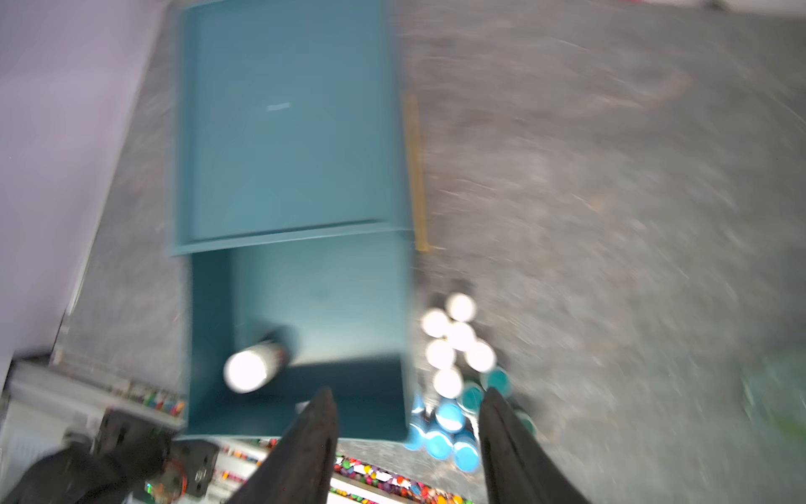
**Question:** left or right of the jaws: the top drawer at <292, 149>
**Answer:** Pretty sure it's left.

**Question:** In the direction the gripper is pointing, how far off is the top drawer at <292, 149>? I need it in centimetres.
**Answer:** Roughly 16.1 cm ahead of the tips.

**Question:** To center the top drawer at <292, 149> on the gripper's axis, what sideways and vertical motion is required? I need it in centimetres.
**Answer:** The gripper should go 8.7 cm left and 5.3 cm up.

